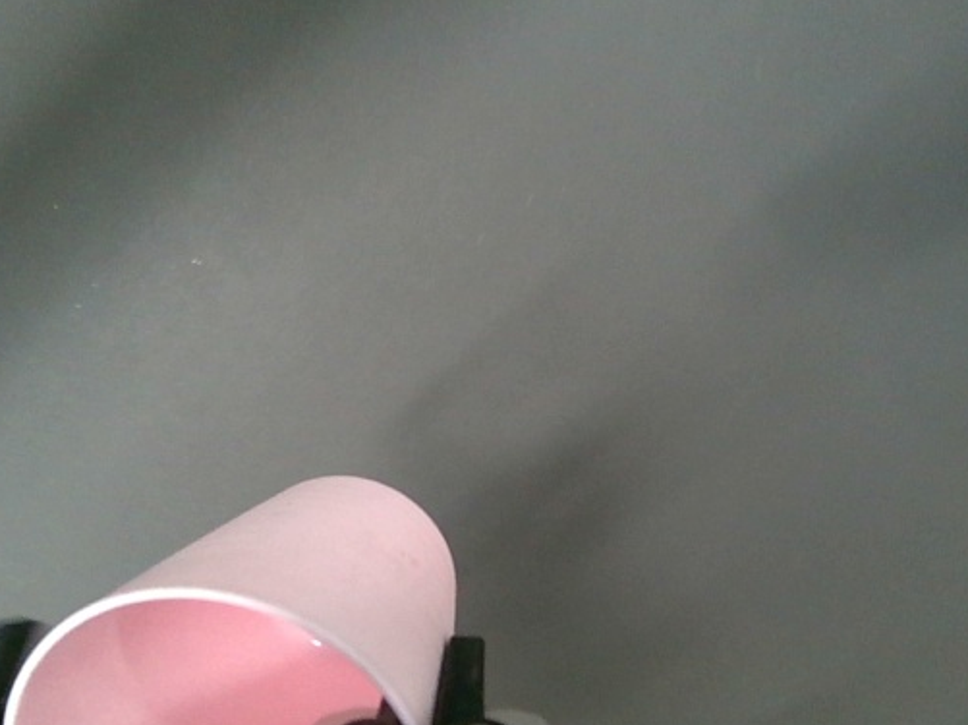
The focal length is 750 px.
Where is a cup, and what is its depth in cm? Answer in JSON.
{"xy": [304, 613], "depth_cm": 13.5}
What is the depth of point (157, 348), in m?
0.567
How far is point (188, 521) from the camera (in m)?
0.618
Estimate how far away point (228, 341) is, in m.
0.561
